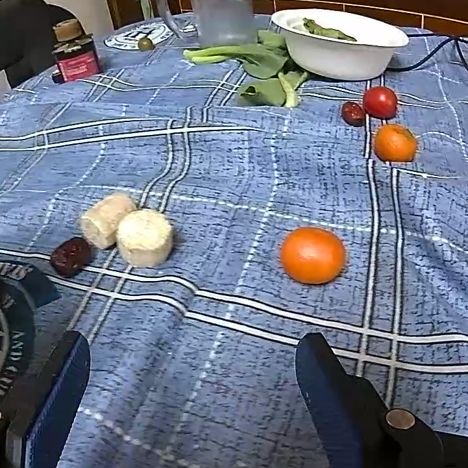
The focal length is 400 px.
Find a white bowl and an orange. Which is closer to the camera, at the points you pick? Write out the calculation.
White bowl: at (357, 60), depth: about 34.3 cm
Orange: at (310, 252), depth: about 19.2 cm
Comparison: 19.2 < 34.3
Closer to the camera: orange
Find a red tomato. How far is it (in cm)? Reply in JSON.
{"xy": [378, 100], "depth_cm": 30.7}
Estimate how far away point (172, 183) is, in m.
0.28
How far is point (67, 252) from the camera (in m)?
0.23
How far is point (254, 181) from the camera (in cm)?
27.6
